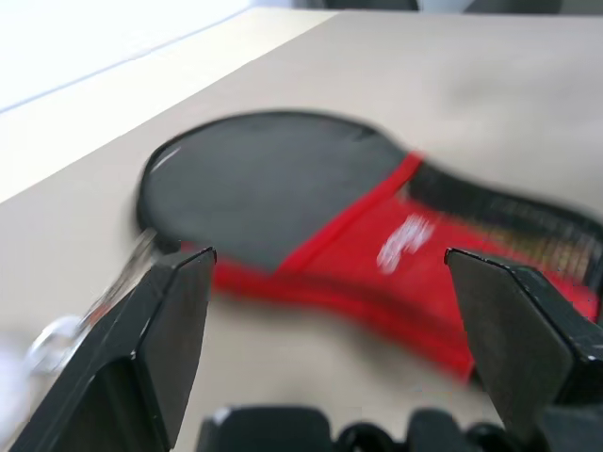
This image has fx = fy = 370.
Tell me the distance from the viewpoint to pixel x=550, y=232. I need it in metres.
0.192 metres.

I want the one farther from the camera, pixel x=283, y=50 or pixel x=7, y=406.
Pixel x=283, y=50.

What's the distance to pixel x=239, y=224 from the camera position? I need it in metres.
0.219 metres.

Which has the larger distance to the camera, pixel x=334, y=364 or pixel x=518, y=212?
Pixel x=518, y=212.

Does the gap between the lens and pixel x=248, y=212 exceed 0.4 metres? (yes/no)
No.

